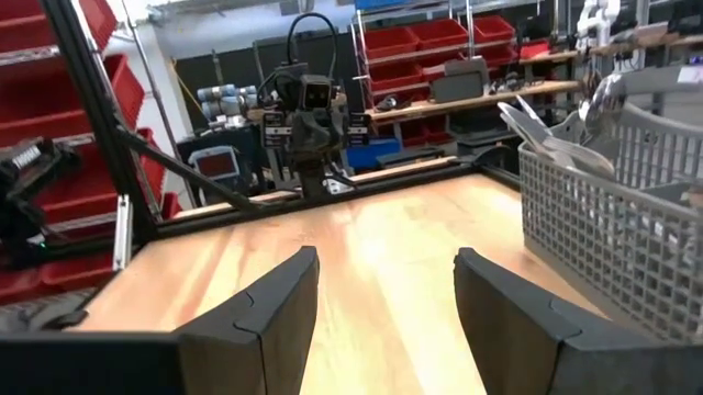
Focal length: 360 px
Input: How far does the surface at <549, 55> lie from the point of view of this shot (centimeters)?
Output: It's about 373.6 centimeters away.
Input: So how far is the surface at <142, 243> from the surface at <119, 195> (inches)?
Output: About 4.2 inches.
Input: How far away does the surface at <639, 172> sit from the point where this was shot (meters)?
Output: The surface at <639, 172> sits about 0.362 meters away.
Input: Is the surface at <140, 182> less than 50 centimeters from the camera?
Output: No.
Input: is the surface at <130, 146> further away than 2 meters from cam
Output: No.
